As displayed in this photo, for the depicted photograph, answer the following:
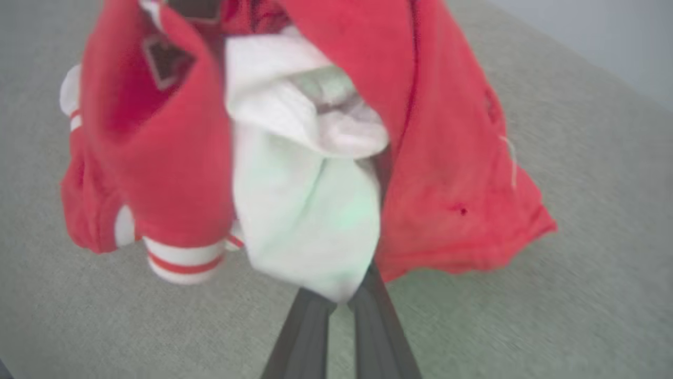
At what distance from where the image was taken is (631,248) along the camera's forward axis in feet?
0.550

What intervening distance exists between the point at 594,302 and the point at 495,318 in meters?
0.067

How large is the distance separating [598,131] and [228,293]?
0.956 ft

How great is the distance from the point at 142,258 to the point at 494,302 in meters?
0.230

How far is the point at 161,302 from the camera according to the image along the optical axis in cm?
17.0

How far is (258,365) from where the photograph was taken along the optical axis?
15.9 cm

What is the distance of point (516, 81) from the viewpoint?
20.4 centimetres

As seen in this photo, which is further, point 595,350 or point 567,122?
point 567,122

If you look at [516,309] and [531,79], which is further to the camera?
[531,79]

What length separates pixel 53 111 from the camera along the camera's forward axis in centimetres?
20.5

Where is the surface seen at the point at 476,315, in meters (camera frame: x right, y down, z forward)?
(0.084, 0.076, 0.157)

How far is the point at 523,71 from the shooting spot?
208mm

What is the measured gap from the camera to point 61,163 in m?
0.196

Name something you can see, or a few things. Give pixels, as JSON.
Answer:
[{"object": "garment", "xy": [431, 158]}]

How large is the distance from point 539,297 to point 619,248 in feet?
0.228

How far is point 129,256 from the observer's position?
177 mm

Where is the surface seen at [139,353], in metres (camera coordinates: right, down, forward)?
(-0.129, 0.108, 0.167)

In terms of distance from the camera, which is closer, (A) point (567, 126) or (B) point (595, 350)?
(B) point (595, 350)
